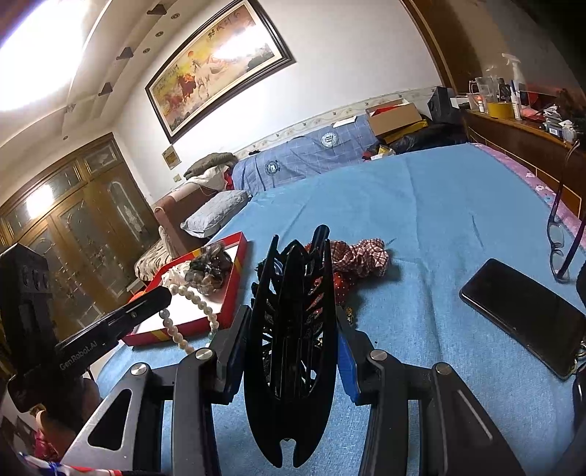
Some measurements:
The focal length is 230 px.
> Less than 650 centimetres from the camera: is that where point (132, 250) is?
Yep
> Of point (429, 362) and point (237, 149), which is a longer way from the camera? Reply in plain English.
The farther one is point (237, 149).
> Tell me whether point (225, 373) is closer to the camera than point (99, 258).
Yep
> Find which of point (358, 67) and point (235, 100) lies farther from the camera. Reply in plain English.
It's point (235, 100).
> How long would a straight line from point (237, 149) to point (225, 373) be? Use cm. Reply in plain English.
Best guess: 249 centimetres.
